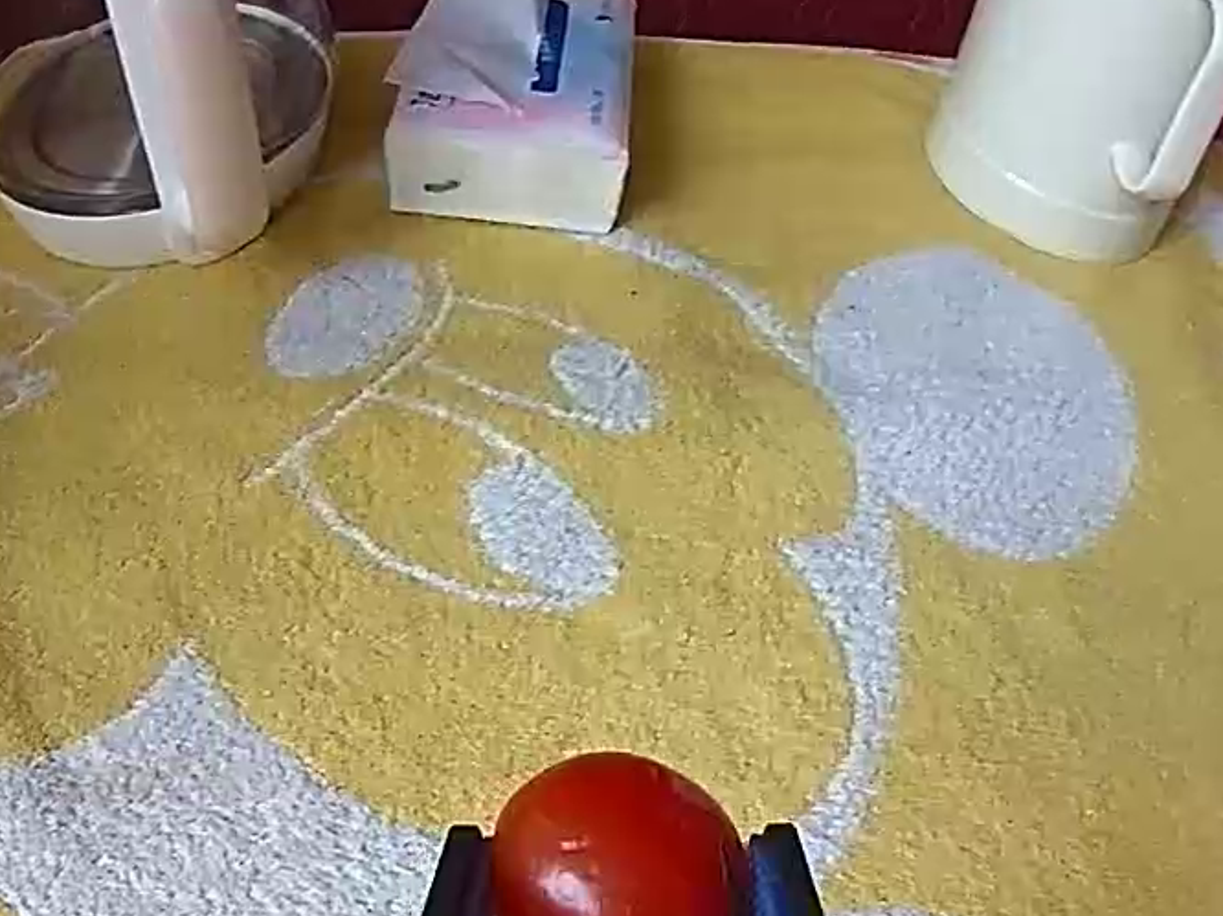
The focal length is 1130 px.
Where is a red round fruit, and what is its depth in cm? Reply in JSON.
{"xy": [616, 871], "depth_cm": 11.0}
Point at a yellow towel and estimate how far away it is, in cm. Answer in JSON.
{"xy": [56, 656], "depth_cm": 31.1}
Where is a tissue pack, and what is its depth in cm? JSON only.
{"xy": [515, 67], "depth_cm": 41.8}
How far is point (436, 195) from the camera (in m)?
0.427
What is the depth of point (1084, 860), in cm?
31.2
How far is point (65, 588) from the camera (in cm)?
32.2
